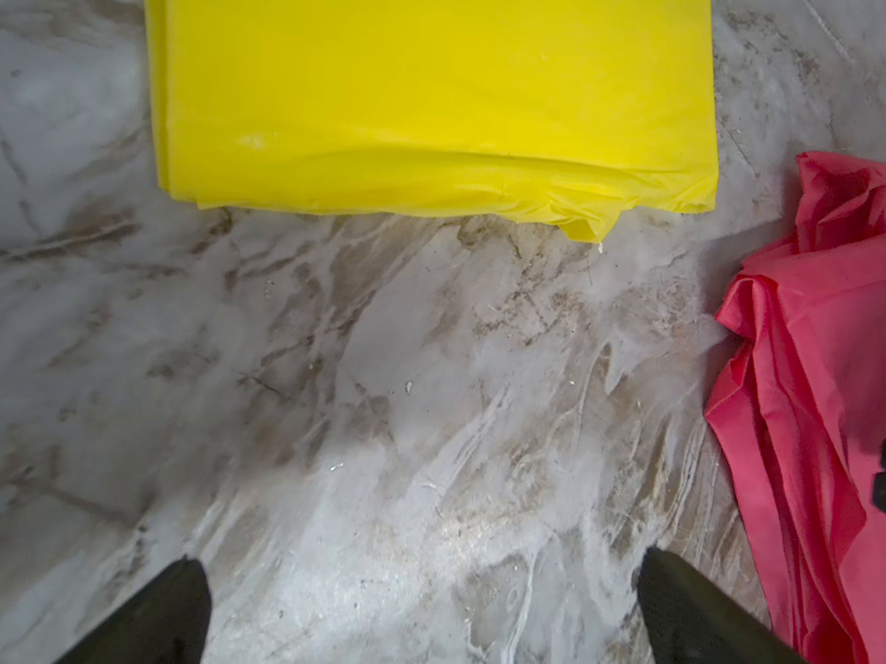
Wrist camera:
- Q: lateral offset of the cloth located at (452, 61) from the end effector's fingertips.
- right 0.4in
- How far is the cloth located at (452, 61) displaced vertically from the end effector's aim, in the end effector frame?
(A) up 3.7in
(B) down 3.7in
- A
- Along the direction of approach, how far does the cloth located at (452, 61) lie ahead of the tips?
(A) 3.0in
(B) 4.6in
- B
